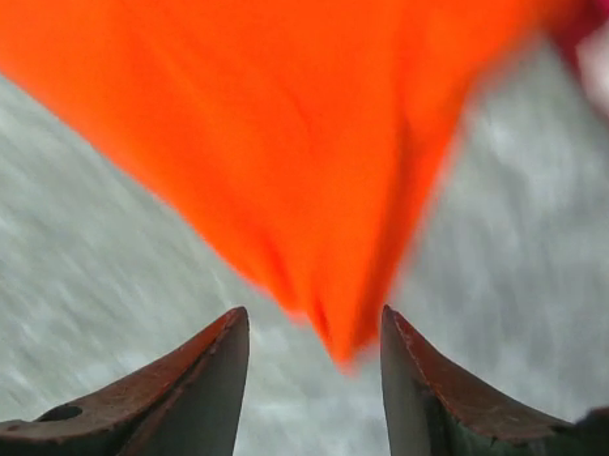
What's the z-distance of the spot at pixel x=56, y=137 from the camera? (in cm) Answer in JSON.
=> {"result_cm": 24.0}
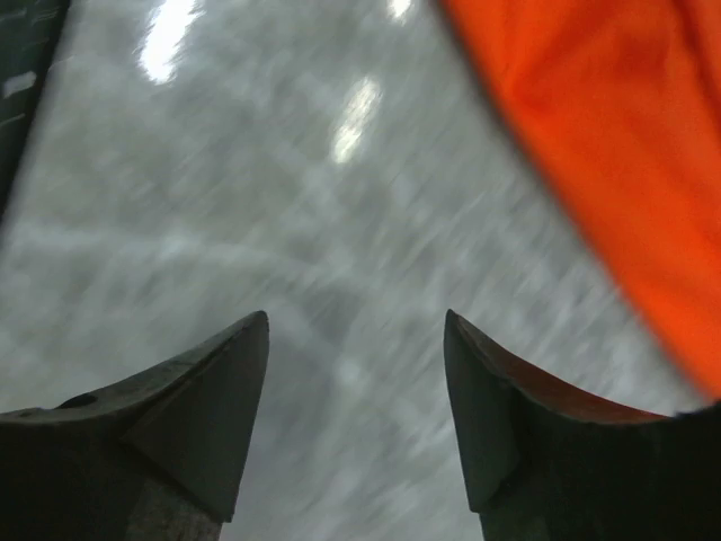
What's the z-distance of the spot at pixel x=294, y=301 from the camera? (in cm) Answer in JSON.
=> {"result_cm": 20.4}
